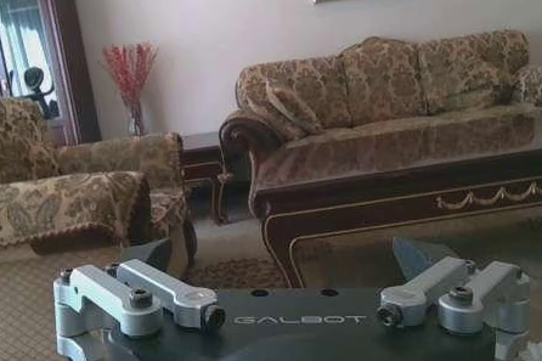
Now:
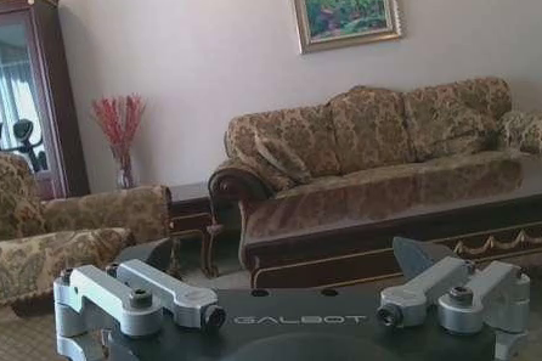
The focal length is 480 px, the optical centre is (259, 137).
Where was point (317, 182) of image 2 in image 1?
[328, 133]
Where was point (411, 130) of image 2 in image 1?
[424, 83]
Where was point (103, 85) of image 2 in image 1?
[113, 33]
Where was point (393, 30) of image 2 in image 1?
out of view
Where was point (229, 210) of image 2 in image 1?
[239, 159]
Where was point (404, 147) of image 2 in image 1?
[416, 100]
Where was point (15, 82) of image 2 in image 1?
[24, 28]
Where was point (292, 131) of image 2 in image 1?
[303, 82]
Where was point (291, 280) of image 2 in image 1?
[301, 226]
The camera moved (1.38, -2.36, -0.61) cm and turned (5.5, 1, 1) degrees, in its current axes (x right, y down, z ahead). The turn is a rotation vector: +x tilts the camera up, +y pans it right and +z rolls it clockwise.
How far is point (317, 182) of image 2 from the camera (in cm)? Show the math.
Same point in image 1: (328, 133)
Lens distortion: small
Corrected for the turn = (328, 133) rotated by (-5.5, -1, -1) degrees = (320, 178)
Parallax in y = 178 - 182 = -4 px, too small to triangulate
Depth by eye ≈ 299.0 cm
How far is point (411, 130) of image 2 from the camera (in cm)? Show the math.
Same point in image 1: (424, 83)
Lens distortion: small
Corrected for the turn = (424, 83) rotated by (-5.5, -1, -1) degrees = (413, 127)
Parallax in y = 127 - 130 = -3 px, too small to triangulate
Depth by eye ≈ 339.3 cm
